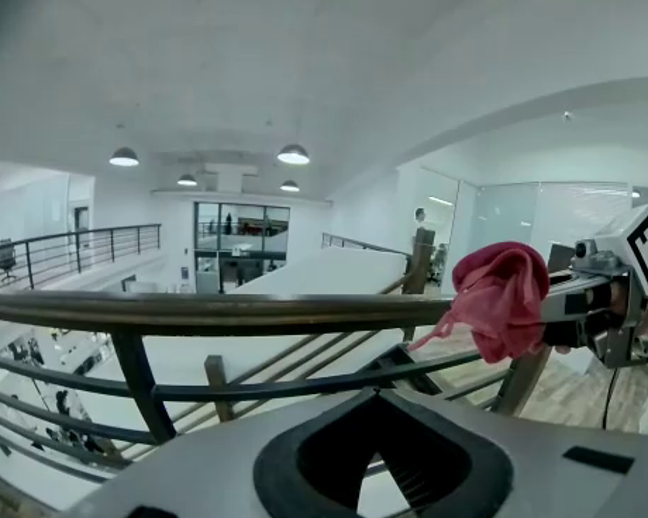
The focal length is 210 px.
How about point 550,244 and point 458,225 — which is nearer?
point 550,244

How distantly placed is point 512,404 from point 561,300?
1344 millimetres

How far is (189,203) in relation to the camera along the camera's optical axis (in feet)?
24.021

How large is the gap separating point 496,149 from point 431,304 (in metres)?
4.073

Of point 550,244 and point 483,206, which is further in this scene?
point 483,206

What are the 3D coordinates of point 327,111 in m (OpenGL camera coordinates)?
(-0.044, 2.939, -3.954)

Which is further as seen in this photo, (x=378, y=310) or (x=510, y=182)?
(x=510, y=182)

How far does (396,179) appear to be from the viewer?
123.86 inches

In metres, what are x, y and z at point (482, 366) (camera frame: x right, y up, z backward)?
(1.649, -1.141, -1.679)

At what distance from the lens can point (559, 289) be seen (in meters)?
0.119

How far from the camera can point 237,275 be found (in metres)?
8.230

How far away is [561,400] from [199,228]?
32.672 ft

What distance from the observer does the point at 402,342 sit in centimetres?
221.1

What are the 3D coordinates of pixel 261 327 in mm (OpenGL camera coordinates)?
(-131, -136, -428)

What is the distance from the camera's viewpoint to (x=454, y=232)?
3.408 metres

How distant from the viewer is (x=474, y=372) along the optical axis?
161.0cm

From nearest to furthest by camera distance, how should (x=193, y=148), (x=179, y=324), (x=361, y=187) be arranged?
(x=179, y=324), (x=361, y=187), (x=193, y=148)

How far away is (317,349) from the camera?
6.919ft

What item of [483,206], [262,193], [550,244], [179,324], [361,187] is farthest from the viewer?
[262,193]

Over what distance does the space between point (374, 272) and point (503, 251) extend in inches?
79.81

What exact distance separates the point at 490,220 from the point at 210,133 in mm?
6618

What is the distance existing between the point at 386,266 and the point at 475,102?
171.5 cm

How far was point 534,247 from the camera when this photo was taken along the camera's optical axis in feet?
7.070
